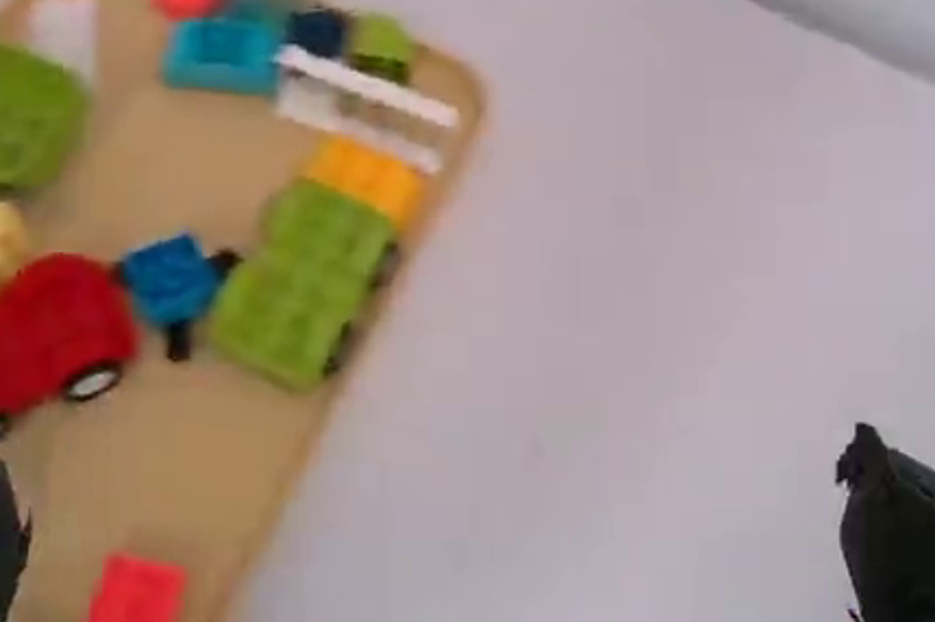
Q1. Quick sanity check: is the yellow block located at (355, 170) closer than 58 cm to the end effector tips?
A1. yes

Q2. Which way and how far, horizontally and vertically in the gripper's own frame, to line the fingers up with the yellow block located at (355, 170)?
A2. 3.8 cm to the left, then 10.9 cm down

